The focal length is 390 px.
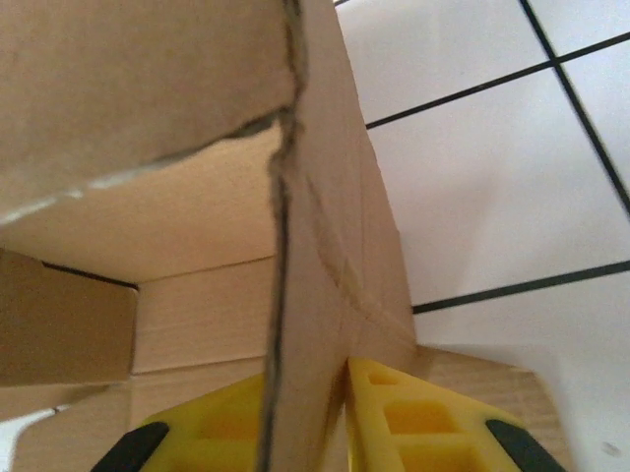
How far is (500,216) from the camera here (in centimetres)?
16.7

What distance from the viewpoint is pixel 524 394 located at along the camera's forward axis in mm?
143

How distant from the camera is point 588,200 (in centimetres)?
15.6

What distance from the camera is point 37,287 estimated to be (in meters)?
0.159

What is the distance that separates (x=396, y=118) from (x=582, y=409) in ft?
0.491

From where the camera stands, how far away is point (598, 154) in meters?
0.161

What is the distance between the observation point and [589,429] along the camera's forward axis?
0.133 meters

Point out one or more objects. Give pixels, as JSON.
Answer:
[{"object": "upright box wall", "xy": [335, 246]}]

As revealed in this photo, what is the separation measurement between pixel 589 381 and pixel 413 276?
0.238 feet

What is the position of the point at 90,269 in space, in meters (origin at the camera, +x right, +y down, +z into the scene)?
(-0.105, 0.014, 0.181)

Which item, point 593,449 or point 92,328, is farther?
point 92,328

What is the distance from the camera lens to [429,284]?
16.8cm

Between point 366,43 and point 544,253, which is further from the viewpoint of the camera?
point 366,43

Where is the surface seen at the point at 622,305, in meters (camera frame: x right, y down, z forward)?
(0.112, 0.024, 0.141)

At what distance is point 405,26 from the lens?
220mm

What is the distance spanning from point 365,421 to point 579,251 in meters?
0.132

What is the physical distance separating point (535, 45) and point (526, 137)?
0.168 feet

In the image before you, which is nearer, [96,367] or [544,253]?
[544,253]
